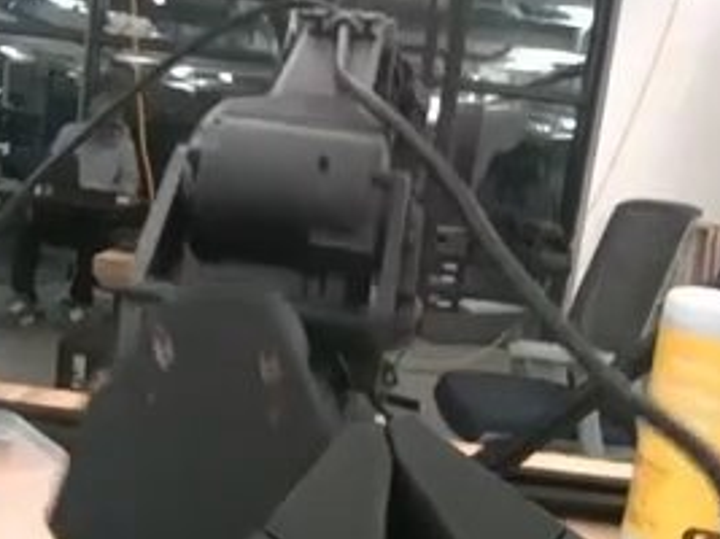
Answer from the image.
Is the distance from the camera to the spot at pixel (678, 106) greater than the distance to the spot at pixel (273, 410)? (yes/no) yes
Is the spot at pixel (691, 17) more than 3 m from where the picture was taken? (yes/no) yes
the depth at the spot at pixel (564, 82)? 3.94 m
